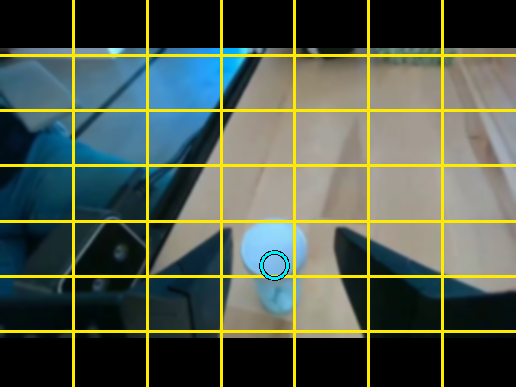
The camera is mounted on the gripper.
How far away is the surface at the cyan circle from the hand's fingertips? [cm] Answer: 1.7
